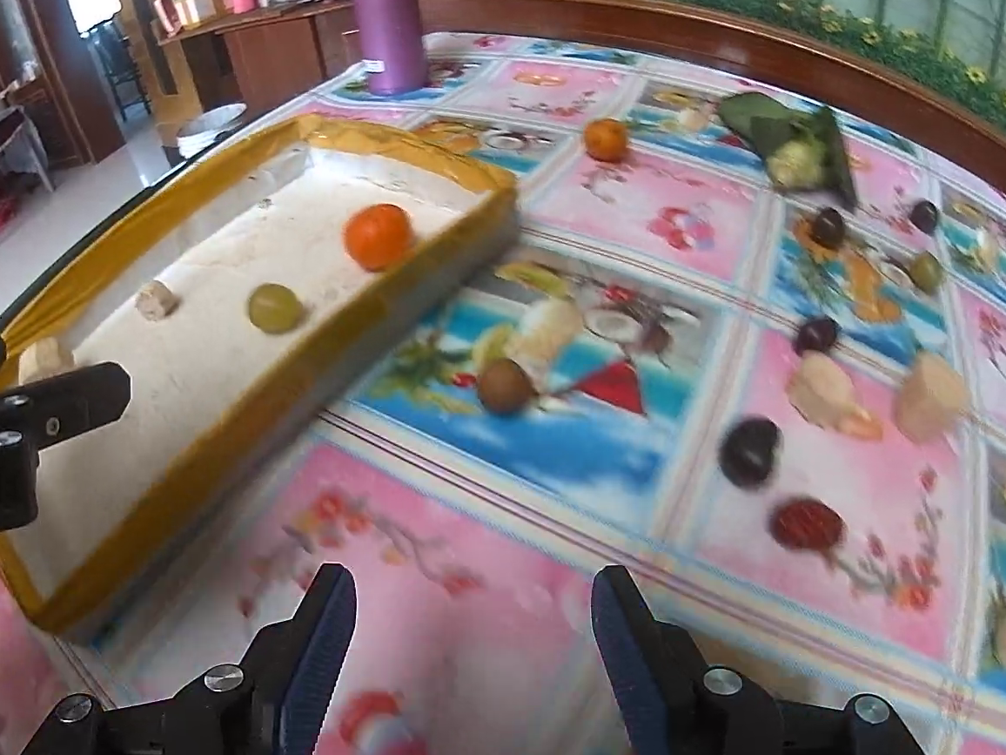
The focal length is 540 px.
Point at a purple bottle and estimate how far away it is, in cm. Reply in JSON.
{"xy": [396, 26], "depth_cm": 38.5}
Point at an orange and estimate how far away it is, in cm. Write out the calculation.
Pixel: (377, 239)
Edge pixels: (347, 252), (409, 221)
Span in pixels = sqrt((409 - 347)**2 + (252 - 221)**2) = 69 px
Physical span ~ 3.4 cm
Depth = focal length * physical span / span in pixels = 540 * 3.4 / 69 = 26.6 cm
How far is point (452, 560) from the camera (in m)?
0.177
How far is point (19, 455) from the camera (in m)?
0.077
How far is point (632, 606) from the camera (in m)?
0.099
